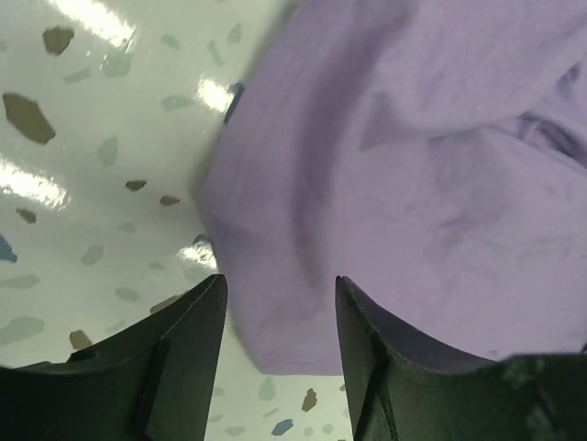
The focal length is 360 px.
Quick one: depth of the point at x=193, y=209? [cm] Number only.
17.8
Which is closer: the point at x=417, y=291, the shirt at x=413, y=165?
shirt at x=413, y=165
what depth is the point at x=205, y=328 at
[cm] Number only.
11.3
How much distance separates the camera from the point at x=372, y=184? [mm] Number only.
216
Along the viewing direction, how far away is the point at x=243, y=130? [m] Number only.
0.177
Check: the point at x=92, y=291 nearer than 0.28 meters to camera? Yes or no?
Yes
